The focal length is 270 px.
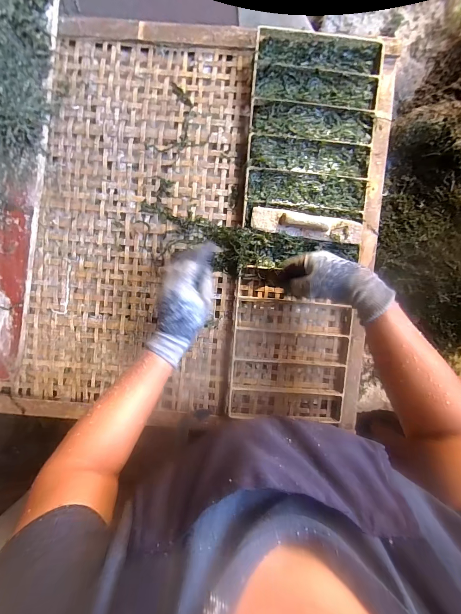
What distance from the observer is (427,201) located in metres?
0.698

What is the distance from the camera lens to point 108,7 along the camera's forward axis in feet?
2.235

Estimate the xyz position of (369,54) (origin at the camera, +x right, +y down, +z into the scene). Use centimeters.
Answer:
(25.8, -46.9, 50.8)

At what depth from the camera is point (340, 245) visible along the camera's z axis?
514mm

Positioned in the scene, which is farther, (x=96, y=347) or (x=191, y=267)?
(x=96, y=347)

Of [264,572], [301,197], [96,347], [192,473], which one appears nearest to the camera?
[264,572]

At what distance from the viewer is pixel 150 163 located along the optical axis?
1.760ft

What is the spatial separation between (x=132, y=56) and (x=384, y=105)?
19.81 inches

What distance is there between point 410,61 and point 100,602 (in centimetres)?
117.9

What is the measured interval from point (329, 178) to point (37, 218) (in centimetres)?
56.8

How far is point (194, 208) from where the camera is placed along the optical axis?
1.753ft

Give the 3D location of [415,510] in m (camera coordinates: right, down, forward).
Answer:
(0.152, 0.167, 0.224)

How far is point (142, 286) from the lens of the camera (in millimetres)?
551

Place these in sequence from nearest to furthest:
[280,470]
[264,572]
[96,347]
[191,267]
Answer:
[264,572] < [280,470] < [191,267] < [96,347]

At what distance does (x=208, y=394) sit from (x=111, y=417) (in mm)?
240

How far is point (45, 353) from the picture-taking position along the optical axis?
1.870 ft

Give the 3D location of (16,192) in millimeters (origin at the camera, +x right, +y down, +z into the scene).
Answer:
(-417, -223, 533)

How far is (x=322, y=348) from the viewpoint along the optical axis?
1.851 feet

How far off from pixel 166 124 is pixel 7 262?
41.5cm

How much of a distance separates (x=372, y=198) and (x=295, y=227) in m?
0.178

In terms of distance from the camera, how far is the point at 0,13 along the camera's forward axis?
0.442 meters

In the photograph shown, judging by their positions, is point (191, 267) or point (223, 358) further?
point (223, 358)

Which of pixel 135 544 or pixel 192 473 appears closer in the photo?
pixel 135 544
